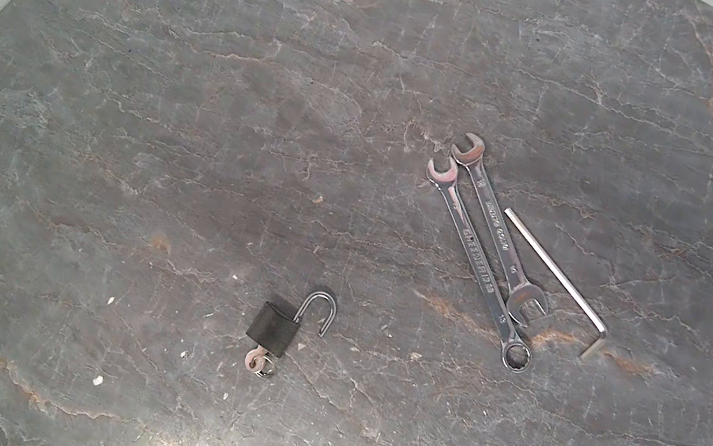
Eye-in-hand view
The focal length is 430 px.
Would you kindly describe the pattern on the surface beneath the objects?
Stone-like, with thin pale and rusty veins

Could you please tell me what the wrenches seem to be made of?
Shiny, silver-coloured metal

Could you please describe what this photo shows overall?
The photo looks down on a grey, stone-patterned surface with a few metal items on it. Two silver wrenches lie side by side on the right, next to an L-shaped metal rod. An open dark padlock with a key in it lies to their left, nearer the bottom of the photo.

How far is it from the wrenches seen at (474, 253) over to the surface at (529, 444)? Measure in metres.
0.132 m

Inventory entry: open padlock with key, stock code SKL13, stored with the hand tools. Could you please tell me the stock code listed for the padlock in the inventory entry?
The stock code listed for the padlock is SKL13.

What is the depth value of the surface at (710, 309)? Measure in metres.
0.300 m

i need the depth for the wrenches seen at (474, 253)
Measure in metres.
0.325 m

